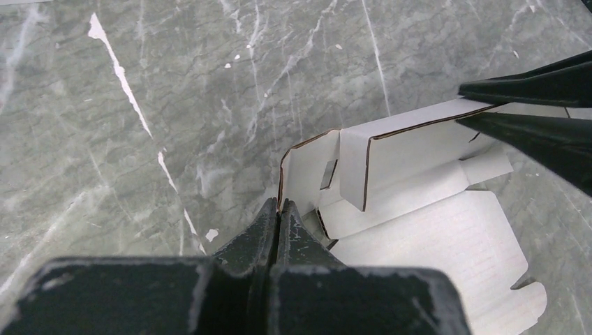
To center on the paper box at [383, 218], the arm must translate right.
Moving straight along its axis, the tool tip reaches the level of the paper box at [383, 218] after 27 mm.
